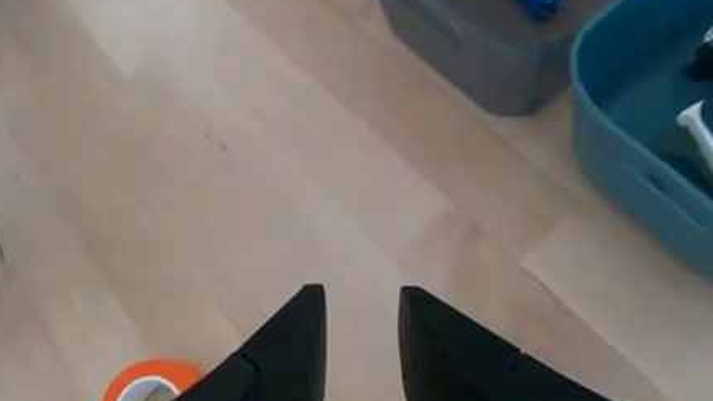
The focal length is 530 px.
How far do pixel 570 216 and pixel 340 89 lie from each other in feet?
0.518

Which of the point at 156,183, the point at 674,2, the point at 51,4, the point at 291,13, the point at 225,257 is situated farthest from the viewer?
the point at 51,4

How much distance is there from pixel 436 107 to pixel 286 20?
128mm

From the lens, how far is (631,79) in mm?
303

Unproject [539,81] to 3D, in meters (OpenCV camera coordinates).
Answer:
(0.092, -0.060, 0.281)

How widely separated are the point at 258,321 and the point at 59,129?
8.61 inches

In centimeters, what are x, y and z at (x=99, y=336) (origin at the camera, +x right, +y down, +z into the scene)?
(-15.9, 8.4, 31.6)

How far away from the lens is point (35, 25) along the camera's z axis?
42.5 cm

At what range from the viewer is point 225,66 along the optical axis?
0.373 m

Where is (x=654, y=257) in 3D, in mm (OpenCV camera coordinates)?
(149, 29, 279)

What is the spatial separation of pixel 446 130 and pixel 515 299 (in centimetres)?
10.6

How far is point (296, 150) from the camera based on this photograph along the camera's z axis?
338 millimetres

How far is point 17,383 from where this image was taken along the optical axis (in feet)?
1.029

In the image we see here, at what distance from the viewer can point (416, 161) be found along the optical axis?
321 mm

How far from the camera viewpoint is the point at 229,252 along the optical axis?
322 millimetres

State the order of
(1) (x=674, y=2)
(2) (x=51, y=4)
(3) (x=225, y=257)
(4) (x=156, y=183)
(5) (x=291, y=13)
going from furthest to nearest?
(2) (x=51, y=4) → (5) (x=291, y=13) → (4) (x=156, y=183) → (3) (x=225, y=257) → (1) (x=674, y=2)

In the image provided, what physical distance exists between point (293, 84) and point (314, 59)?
0.022 metres

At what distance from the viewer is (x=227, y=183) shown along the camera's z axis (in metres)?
0.339

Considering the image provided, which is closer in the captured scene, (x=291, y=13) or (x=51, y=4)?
(x=291, y=13)

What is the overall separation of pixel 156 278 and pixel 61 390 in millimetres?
88

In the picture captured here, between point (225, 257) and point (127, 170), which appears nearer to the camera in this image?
point (225, 257)

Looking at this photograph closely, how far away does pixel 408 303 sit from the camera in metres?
0.101

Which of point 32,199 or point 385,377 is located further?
point 32,199
